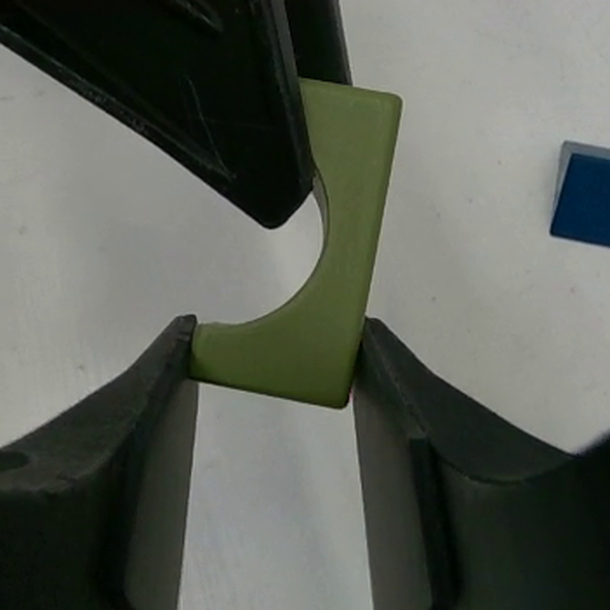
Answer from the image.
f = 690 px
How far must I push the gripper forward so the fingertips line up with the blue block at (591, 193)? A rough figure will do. 14 cm more.
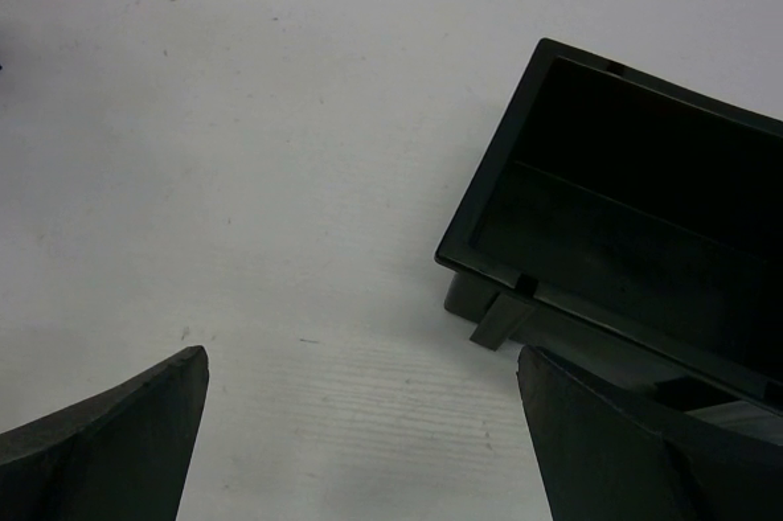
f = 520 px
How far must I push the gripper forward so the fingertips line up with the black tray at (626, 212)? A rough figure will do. 13 cm more.
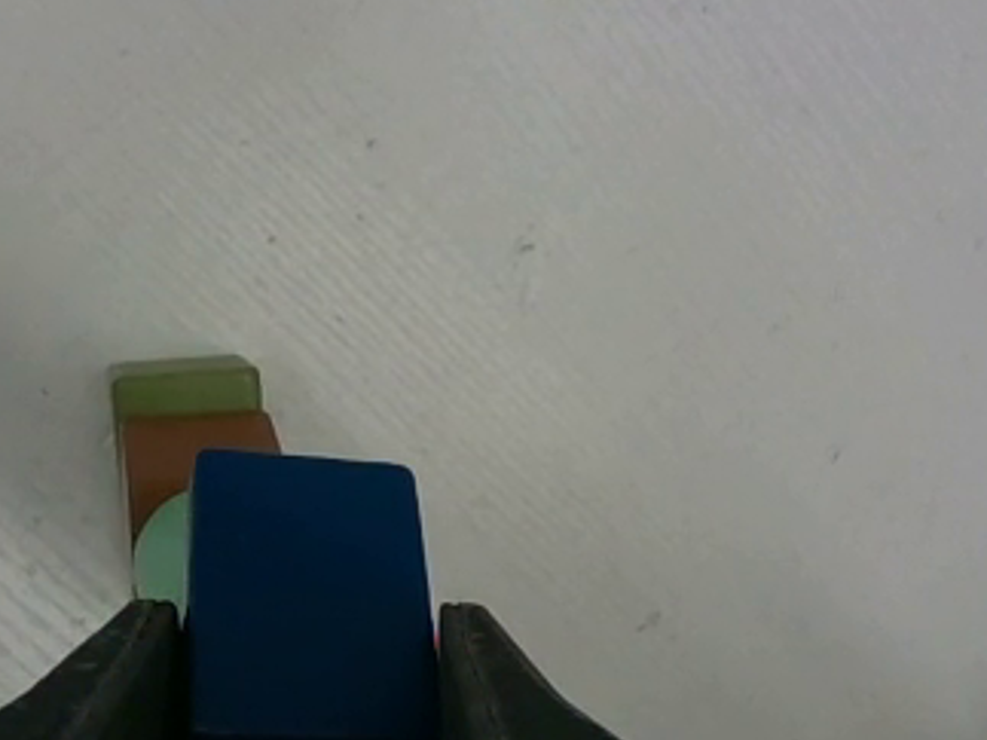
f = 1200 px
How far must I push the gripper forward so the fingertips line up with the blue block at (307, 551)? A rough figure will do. 1 cm more.
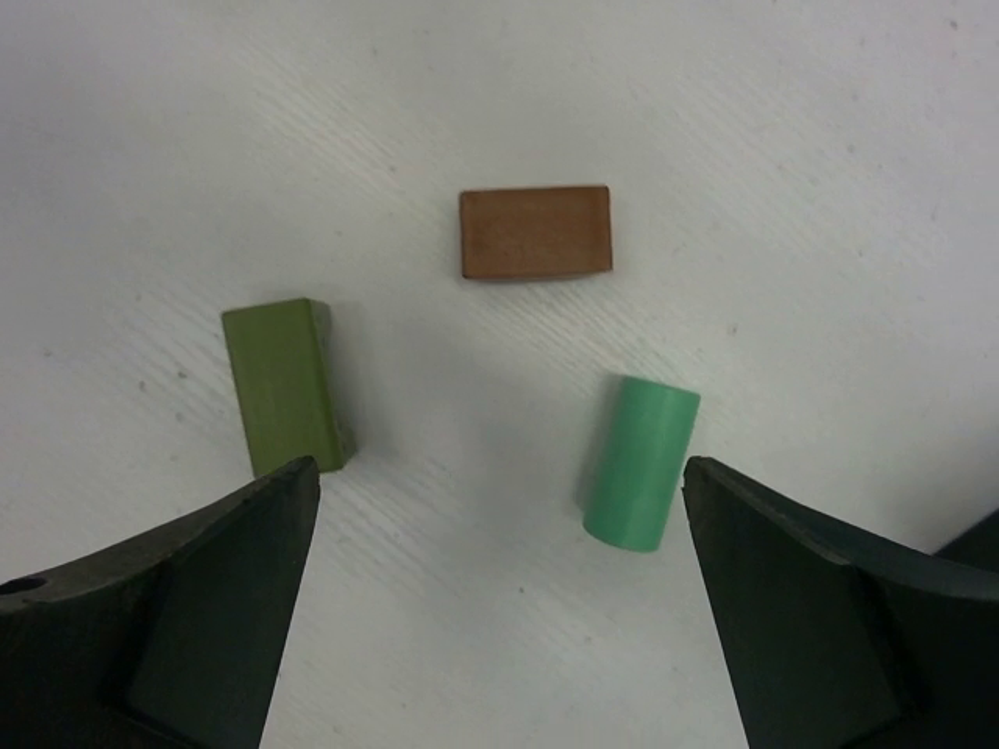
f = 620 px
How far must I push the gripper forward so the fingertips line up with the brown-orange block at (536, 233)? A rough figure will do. 9 cm more.
